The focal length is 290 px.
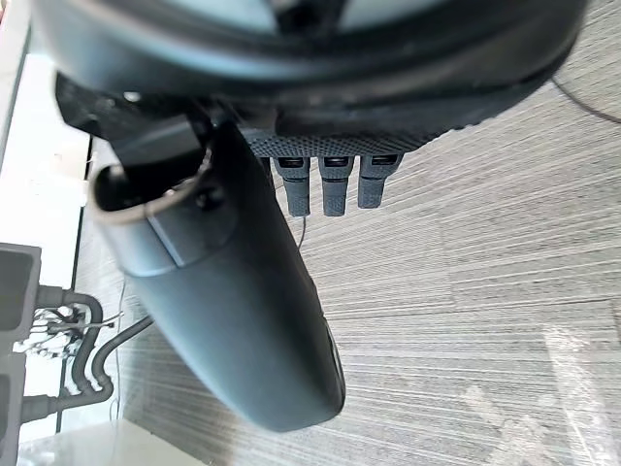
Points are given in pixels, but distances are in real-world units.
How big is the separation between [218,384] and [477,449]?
690 mm

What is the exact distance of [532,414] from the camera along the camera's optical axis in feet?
1.65

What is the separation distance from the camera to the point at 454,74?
4.8 cm

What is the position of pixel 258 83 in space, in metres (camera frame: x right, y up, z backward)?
(-0.009, 0.024, -0.047)

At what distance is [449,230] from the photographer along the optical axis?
632 mm

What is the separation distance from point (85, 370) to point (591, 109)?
1.52m

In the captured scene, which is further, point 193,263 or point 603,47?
point 603,47

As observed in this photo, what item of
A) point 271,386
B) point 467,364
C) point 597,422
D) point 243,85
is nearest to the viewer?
point 243,85

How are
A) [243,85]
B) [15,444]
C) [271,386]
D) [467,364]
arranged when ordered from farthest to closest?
[15,444] → [467,364] → [271,386] → [243,85]

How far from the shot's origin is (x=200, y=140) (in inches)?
2.06

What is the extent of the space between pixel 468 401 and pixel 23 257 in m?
1.21

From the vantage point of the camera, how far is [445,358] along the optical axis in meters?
0.61

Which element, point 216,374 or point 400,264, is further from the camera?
point 400,264

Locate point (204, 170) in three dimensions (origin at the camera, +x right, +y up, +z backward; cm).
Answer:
(-1.9, 1.1, -5.0)

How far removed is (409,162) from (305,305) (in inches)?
28.15

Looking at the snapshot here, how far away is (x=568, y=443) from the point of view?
1.519ft

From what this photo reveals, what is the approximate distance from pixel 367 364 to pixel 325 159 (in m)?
0.71

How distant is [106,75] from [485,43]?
59 mm

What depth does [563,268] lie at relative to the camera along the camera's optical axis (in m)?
0.50

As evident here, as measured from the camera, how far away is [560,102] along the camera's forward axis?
522mm

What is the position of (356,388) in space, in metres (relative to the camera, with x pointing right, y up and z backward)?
(0.108, -0.380, -0.733)

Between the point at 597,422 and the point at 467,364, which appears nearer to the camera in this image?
the point at 597,422

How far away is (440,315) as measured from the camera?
0.62 meters
